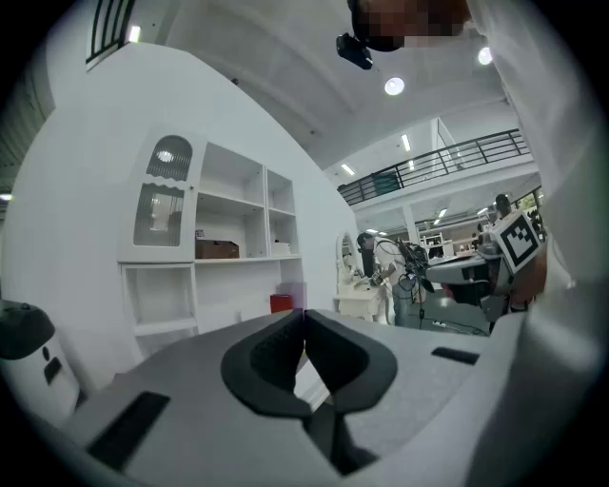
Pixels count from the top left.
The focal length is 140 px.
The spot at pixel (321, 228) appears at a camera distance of 1.724 metres.
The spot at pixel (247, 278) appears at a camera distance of 0.925 metres.
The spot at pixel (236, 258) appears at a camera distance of 0.707 metres.
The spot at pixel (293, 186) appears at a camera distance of 1.106 metres.
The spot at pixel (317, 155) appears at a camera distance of 5.295 metres.
